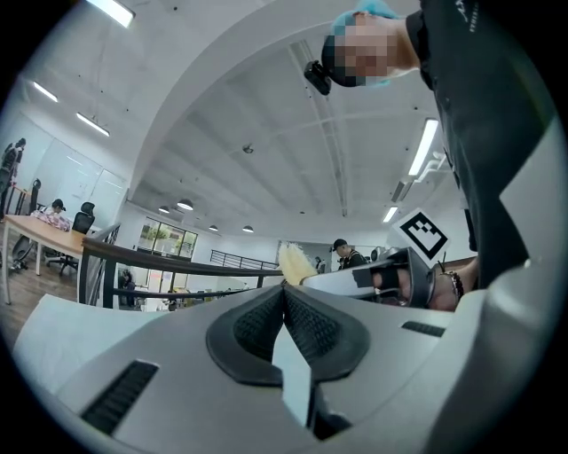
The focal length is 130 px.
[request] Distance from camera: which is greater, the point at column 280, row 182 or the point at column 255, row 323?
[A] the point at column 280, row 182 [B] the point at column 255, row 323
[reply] A
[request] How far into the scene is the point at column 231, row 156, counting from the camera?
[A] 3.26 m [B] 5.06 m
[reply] A
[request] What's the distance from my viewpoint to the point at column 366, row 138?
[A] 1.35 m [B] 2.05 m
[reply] B
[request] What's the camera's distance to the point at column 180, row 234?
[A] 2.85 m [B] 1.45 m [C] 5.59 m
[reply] C
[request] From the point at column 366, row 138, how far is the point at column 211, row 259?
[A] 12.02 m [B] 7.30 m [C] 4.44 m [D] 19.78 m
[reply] B
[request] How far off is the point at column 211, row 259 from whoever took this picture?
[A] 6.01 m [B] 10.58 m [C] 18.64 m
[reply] A
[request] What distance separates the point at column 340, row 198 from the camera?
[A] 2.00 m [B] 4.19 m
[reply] B
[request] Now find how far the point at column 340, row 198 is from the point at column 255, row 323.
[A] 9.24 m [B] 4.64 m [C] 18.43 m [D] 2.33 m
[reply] B
